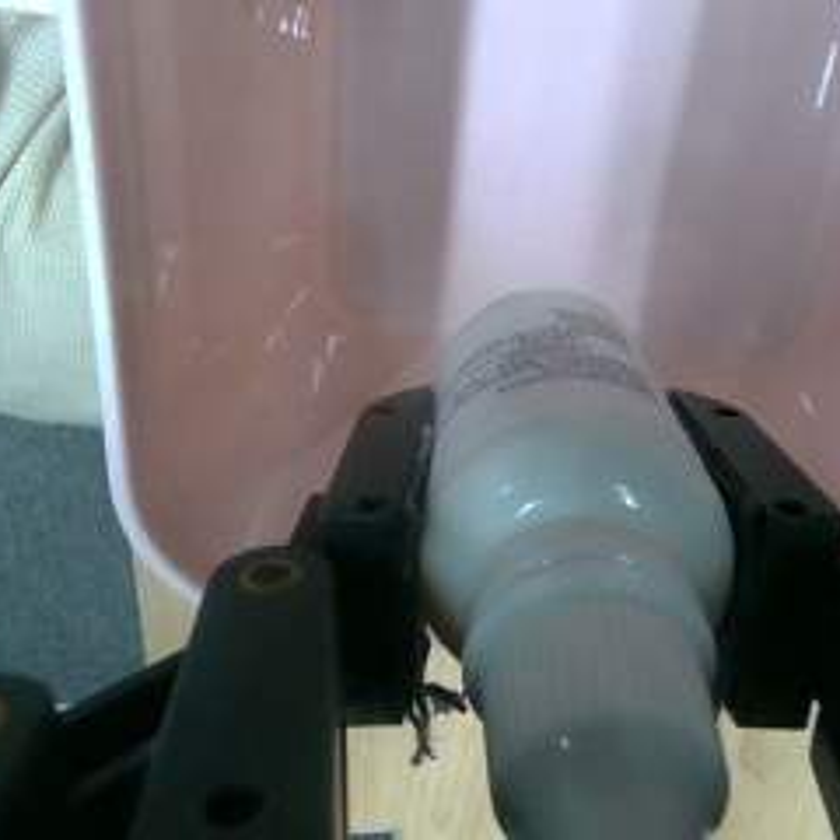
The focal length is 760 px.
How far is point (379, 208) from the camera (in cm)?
21.5
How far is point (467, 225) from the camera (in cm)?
21.6
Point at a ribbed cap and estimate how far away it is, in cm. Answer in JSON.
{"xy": [596, 736], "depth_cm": 5.7}
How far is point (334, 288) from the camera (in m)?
0.222
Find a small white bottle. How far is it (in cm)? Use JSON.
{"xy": [572, 509], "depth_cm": 7.4}
